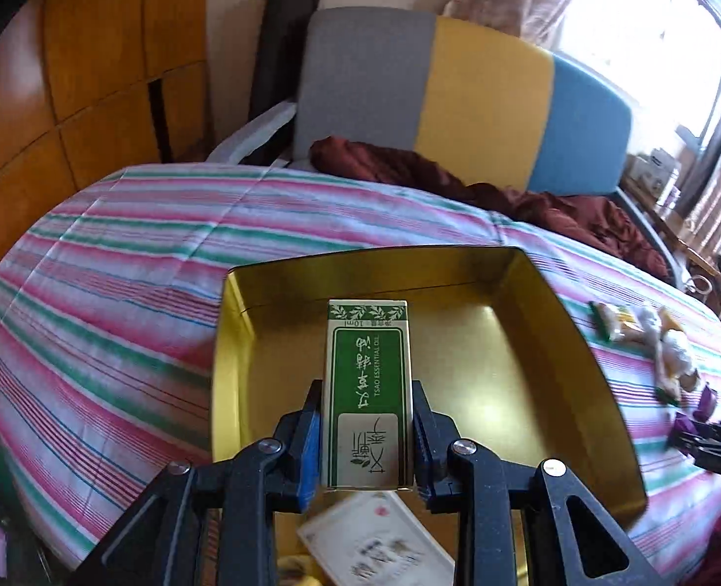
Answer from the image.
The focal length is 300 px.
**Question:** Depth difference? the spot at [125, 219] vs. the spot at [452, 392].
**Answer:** 0.123 m.

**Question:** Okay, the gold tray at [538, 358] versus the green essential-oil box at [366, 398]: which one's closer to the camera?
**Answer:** The green essential-oil box.

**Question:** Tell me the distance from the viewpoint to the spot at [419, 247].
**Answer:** 0.251 m.

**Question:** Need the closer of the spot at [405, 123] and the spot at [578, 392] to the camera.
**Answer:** The spot at [578, 392].

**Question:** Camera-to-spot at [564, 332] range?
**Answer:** 0.219 m.

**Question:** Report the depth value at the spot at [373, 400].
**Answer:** 0.097 m.

